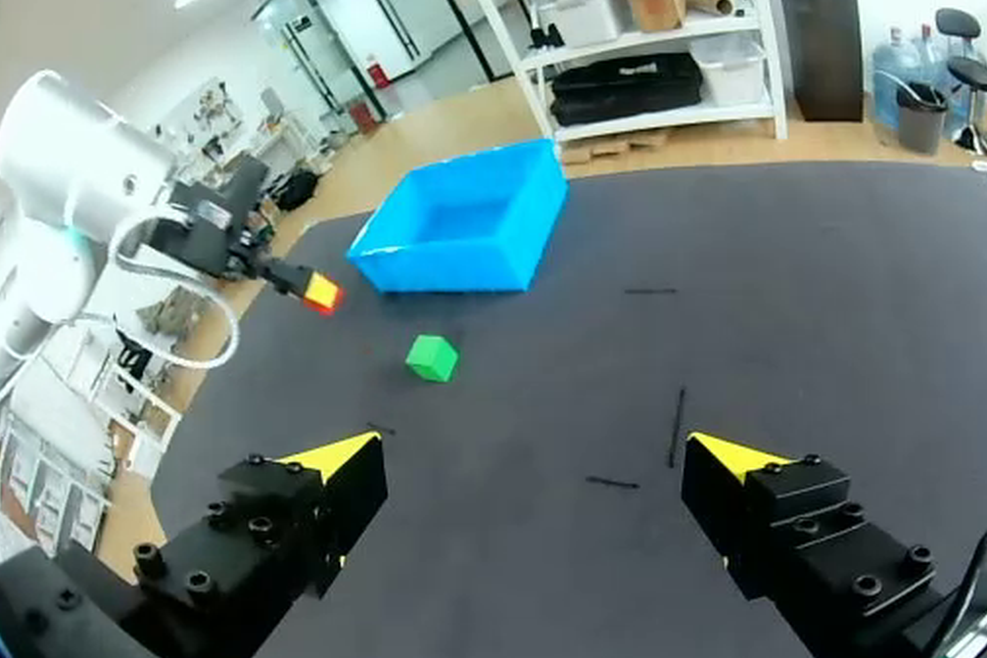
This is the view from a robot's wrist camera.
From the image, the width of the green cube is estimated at 5 cm.
